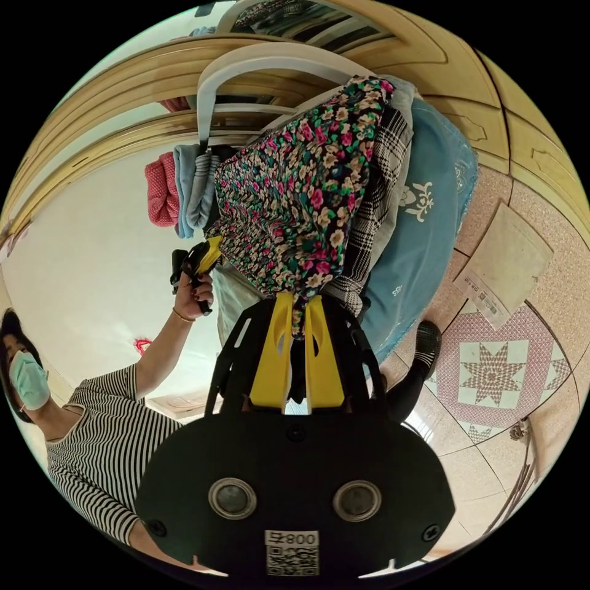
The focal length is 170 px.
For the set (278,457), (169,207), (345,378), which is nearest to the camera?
(278,457)

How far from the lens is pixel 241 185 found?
26.9 centimetres

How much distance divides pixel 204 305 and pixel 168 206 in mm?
427

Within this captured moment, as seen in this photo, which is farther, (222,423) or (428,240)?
(428,240)

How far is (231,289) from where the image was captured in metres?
0.41

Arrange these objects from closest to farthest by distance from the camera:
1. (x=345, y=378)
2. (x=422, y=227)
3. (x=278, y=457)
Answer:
(x=278, y=457) < (x=345, y=378) < (x=422, y=227)

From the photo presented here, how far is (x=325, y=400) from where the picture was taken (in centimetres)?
6.1

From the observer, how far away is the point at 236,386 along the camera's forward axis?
6.4 cm

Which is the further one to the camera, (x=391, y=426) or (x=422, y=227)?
(x=422, y=227)

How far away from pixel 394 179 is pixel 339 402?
0.610 ft

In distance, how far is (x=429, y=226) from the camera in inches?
7.70

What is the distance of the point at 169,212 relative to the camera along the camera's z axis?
18.10 inches

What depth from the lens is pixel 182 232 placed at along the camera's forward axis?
0.52m

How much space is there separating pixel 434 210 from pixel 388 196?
4.72 inches

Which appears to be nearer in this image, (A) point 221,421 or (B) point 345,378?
(A) point 221,421

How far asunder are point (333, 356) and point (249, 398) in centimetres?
4.1

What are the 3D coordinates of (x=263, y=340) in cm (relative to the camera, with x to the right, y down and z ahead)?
(-1.6, 1.9, 8.4)

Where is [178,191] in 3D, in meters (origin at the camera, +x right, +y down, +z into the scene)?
(-0.390, -0.367, 0.422)

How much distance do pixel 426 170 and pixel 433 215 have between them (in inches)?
2.66

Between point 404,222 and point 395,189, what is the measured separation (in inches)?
2.85

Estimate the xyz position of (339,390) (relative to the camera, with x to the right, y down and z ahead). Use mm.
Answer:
(18, 36, 63)

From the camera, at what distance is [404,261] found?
9.10 inches

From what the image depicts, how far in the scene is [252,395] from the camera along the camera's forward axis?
0.06 metres
